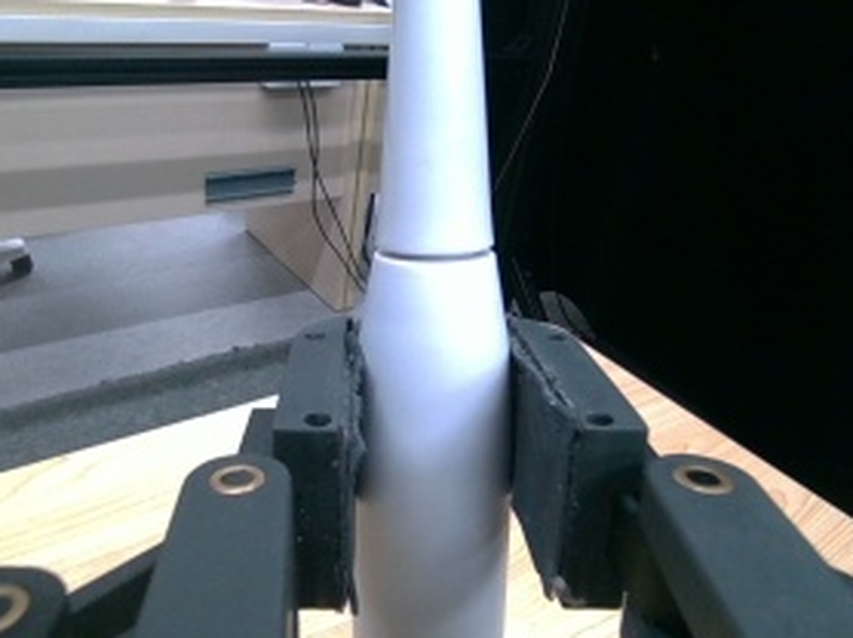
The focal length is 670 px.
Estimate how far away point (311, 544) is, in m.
0.077
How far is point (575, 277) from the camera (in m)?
1.417
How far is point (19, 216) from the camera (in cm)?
125.6
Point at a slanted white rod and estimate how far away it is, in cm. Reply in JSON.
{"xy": [434, 332], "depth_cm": 8.7}
